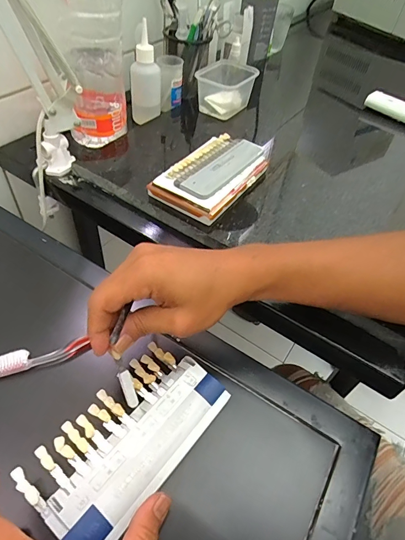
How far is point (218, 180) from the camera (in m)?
0.453
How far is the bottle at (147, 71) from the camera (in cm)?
55.8
